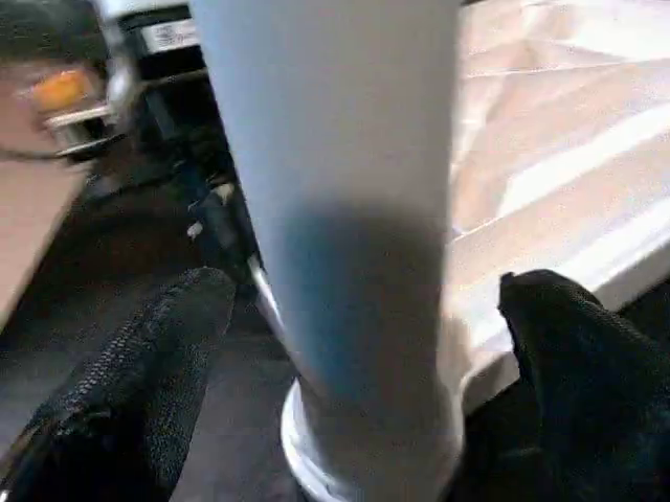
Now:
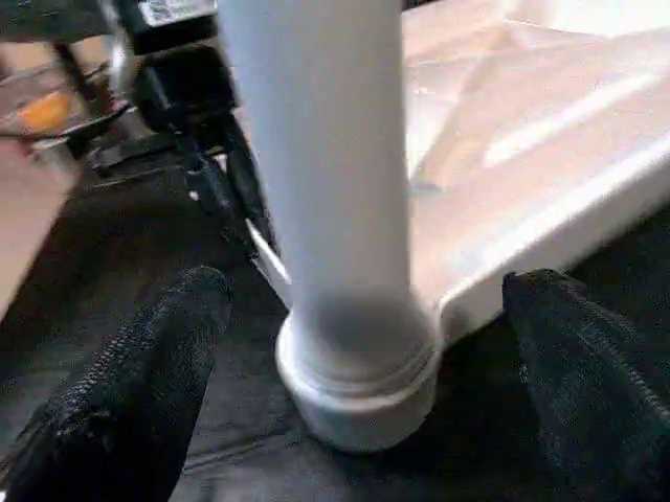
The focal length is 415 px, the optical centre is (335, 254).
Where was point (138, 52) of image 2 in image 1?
[142, 78]
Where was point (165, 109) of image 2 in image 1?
[168, 137]
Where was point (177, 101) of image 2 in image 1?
[180, 130]
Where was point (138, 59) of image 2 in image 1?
[142, 84]
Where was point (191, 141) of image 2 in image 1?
[193, 170]
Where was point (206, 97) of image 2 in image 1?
[213, 127]
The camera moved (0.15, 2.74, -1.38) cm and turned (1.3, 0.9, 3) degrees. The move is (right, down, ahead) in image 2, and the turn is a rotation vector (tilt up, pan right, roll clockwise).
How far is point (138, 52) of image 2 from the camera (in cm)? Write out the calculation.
Same point in image 1: (142, 78)
Lens distortion: small
Corrected for the turn = (142, 78) rotated by (-1.3, -0.9, -3) degrees = (127, 98)
Shift in y = 98 - 52 = 46 px
Pixels from centre = 98 - 254 = -156 px
Depth = (focal length · move down - pixels from centre · move ahead) / shift = (415 · 2.74 - (-156) · (-1.38)) / 46 = (1137.1 - 215.28) / 46 = 921.82 / 46 = 20.0 cm
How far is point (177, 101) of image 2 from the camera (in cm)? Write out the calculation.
Same point in image 1: (180, 130)
Lens distortion: small
Corrected for the turn = (180, 130) rotated by (-1.3, -0.9, -3) degrees = (167, 148)
Shift in y = 148 - 101 = 47 px
Pixels from centre = 148 - 254 = -106 px
Depth = (focal length · move down - pixels from centre · move ahead) / shift = (415 · 2.74 - (-106) · (-1.38)) / 47 = (1137.1 - 146.28) / 47 = 990.82 / 47 = 21.1 cm
